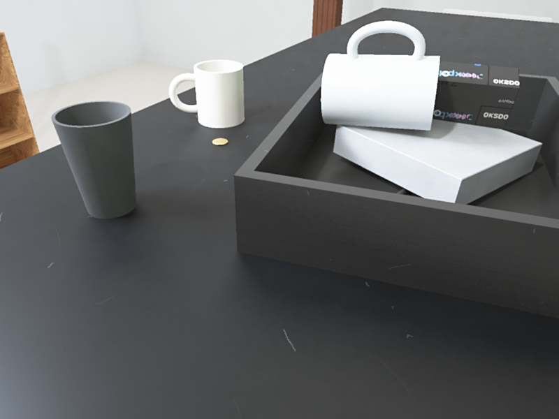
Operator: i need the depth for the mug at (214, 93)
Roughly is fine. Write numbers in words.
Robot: twenty-four inches
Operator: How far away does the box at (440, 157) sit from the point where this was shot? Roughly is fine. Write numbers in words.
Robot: seventeen inches
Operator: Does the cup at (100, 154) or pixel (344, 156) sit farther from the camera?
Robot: pixel (344, 156)
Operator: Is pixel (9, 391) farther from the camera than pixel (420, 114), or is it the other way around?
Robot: pixel (420, 114)
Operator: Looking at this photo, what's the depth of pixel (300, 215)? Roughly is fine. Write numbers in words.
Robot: fourteen inches
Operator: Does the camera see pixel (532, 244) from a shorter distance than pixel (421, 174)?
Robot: yes
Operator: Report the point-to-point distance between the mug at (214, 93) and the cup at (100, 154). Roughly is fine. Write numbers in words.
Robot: ten inches
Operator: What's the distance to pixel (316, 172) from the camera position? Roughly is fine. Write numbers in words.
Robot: twenty inches
